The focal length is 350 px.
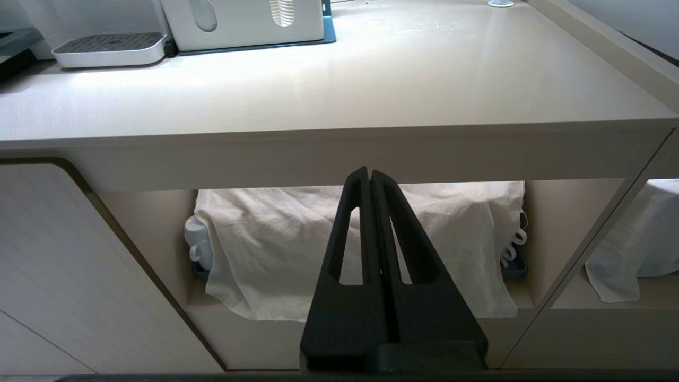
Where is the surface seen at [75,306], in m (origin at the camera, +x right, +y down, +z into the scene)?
(-0.610, 0.260, 0.799)

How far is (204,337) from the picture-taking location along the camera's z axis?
914 millimetres

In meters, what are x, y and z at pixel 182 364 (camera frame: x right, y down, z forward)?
(-0.464, 0.502, 1.023)

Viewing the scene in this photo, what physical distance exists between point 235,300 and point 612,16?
37.00 inches

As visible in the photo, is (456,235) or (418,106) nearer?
(418,106)

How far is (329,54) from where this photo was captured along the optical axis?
0.615 metres

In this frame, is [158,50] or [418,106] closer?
[418,106]

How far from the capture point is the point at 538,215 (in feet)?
2.463

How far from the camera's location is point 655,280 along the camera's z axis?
80.0cm

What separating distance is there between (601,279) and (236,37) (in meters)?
0.952

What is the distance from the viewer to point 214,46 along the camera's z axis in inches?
25.55

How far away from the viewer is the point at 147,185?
0.520 meters

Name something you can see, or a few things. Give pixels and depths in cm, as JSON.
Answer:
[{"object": "tabletop", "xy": [340, 80], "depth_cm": 53.8}]

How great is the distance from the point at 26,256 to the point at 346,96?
67.9 centimetres

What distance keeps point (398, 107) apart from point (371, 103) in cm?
3.9

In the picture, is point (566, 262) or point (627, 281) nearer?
point (566, 262)

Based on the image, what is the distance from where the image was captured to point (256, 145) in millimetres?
456

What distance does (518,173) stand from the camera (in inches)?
19.13
